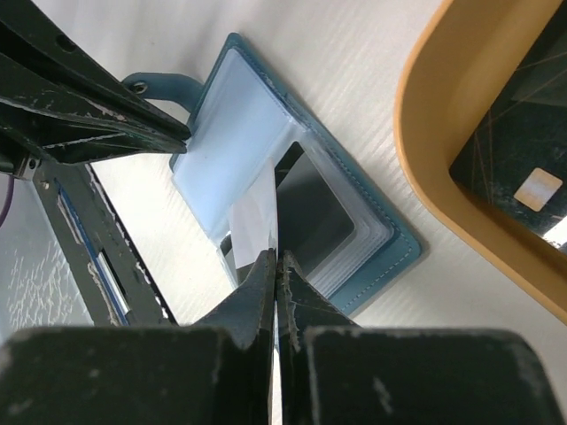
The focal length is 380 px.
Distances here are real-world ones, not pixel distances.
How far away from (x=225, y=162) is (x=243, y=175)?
17 mm

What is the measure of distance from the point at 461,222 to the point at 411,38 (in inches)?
3.39

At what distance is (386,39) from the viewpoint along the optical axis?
161mm

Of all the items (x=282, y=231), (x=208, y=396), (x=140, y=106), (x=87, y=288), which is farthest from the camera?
(x=87, y=288)

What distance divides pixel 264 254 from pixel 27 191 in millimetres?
481

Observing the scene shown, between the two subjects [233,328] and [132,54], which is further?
[132,54]

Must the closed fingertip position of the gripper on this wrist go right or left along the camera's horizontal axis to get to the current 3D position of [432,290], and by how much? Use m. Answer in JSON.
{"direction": "right", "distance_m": 0.063}

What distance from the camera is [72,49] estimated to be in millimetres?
193

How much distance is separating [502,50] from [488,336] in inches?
4.50

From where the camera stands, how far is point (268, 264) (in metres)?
0.123

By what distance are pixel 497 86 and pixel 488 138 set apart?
0.016 meters

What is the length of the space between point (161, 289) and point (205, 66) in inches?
6.53

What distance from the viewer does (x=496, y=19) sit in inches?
4.35

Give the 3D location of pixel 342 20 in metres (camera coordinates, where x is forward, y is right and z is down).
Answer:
(0.174, 0.027, -0.087)

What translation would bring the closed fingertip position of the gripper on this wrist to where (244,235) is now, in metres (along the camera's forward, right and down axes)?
(0.024, -0.015, -0.007)

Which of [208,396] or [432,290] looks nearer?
[208,396]

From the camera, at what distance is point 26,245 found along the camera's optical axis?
0.511 m

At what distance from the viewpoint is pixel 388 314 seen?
0.556 ft

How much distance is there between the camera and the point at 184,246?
26.9 cm

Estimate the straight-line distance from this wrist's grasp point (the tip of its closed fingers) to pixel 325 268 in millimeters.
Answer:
35

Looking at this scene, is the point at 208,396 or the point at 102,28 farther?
the point at 102,28

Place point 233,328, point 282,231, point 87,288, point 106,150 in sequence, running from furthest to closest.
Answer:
point 87,288
point 106,150
point 282,231
point 233,328

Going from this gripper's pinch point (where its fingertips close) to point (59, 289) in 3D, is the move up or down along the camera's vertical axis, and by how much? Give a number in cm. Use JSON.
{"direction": "down", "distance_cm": 7.0}

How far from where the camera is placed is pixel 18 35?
0.172 m

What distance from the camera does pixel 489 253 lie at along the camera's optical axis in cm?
10.0

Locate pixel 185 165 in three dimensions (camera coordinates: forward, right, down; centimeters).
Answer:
(25.1, -6.4, -3.1)

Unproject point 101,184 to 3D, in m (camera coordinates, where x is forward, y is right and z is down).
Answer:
(0.353, -0.169, -0.026)
